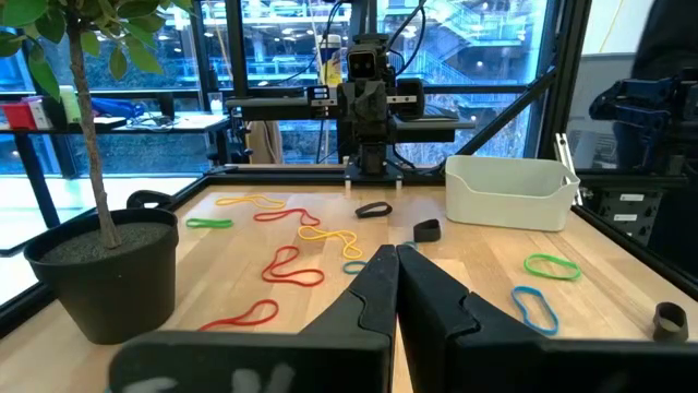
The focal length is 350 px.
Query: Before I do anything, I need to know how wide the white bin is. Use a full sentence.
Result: The real width of the white bin is roughly 18 cm.
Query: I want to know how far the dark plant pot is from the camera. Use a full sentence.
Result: In this image, the depth of the dark plant pot is roughly 30 cm.
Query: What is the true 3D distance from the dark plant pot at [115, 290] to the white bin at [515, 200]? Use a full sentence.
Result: The estimated distance from the white bin at [515, 200] to the dark plant pot at [115, 290] is 51 cm.
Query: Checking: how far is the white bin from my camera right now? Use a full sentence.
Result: From the viewpoint of this photo, the white bin is 53 cm away.
